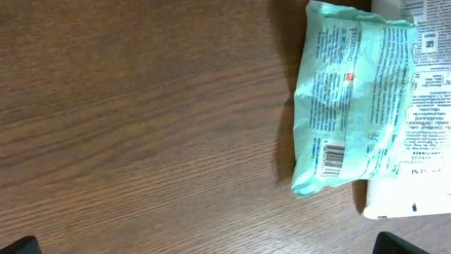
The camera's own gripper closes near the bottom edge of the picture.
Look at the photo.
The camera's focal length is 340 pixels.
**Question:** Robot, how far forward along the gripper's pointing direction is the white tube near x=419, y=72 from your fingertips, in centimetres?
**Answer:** 15.2 cm

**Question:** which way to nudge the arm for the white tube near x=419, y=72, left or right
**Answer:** right

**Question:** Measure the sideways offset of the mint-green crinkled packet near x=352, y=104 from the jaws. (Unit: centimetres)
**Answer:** 9.3 cm to the right

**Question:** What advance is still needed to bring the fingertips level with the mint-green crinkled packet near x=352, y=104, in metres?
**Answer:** 0.131 m

